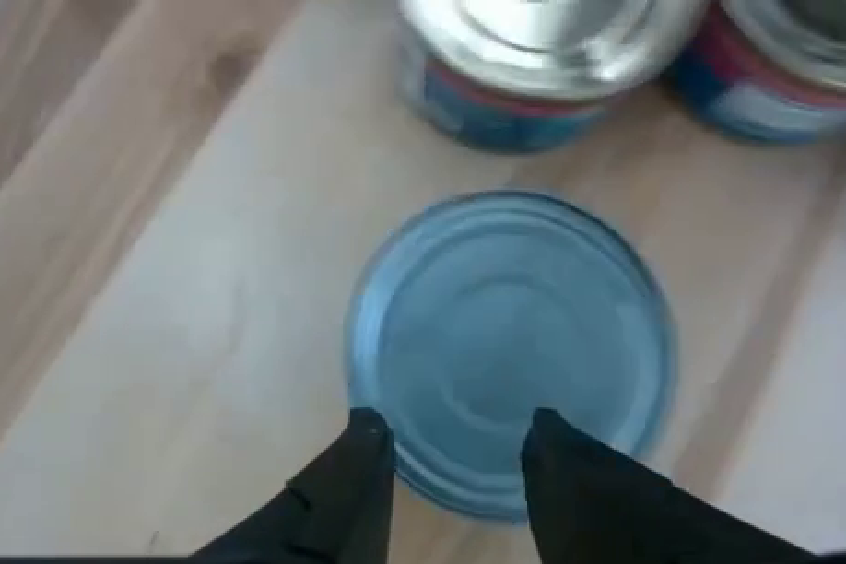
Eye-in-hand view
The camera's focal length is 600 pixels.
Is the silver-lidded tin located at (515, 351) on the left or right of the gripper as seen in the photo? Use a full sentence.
Aligning the TCP with the silver-lidded tin located at (515, 351) requires a shift to the right.
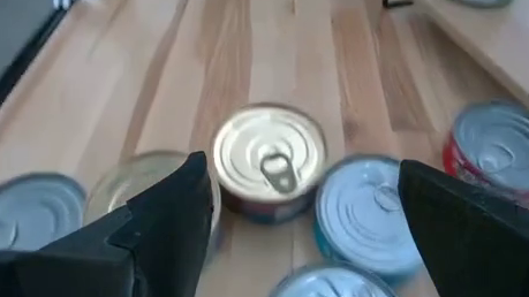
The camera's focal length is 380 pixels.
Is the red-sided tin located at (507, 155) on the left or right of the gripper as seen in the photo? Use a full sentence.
Aligning the TCP with the red-sided tin located at (507, 155) requires a shift to the right.
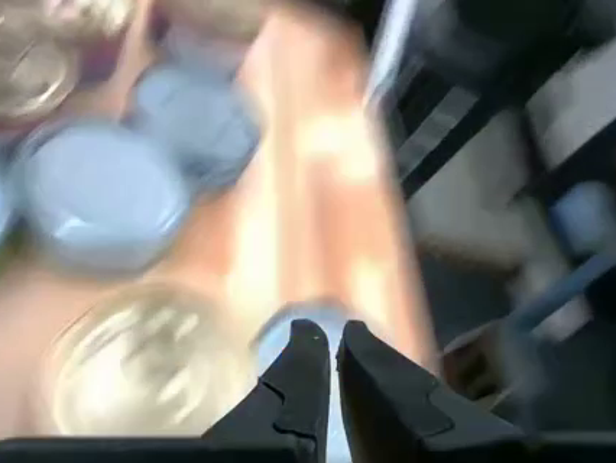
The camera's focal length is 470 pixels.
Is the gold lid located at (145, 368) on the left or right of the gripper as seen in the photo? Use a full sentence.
Aligning the TCP with the gold lid located at (145, 368) requires a shift to the left.
